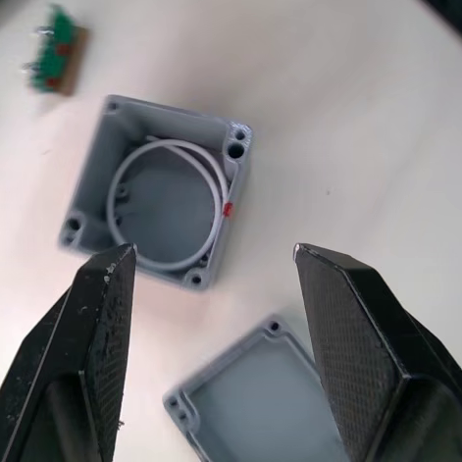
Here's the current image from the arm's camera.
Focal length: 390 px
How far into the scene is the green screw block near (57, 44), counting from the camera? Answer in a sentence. I'd say 243 millimeters.
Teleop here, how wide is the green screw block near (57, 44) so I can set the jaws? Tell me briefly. The green screw block near (57, 44): about 18 millimeters.
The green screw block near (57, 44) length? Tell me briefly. Looks like 53 millimeters.
